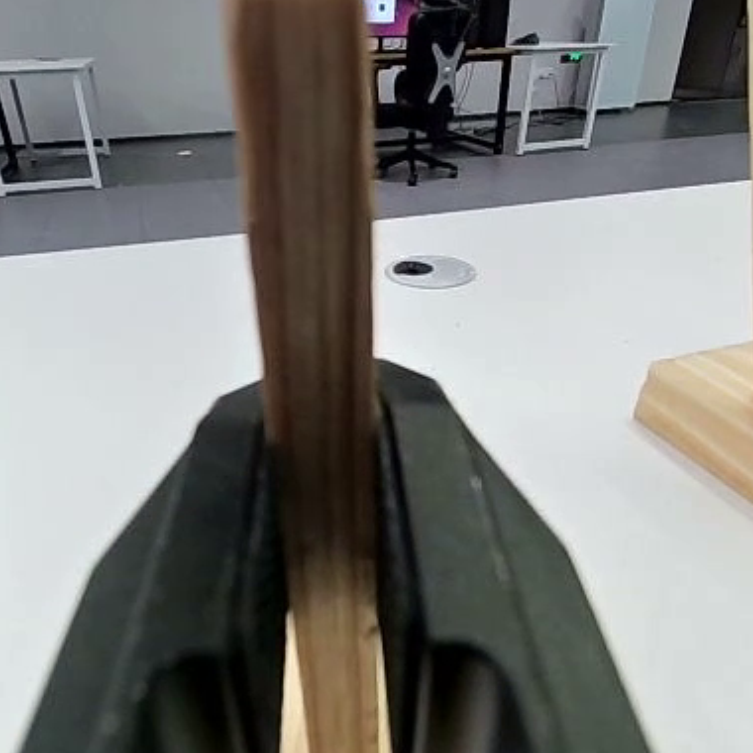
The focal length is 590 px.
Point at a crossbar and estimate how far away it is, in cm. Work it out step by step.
Location: (314, 373)
Edge pixels: (264, 403), (376, 393)
Size in the image = √((376 − 264)² + (403 − 393)²) = 112 px
True size ≈ 1.3 cm
Distance = focal length × true size / size in the image = 590 × 1.3 / 112 = 6.8 cm
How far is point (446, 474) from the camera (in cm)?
6.5
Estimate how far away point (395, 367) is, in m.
0.09
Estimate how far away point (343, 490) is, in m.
0.07
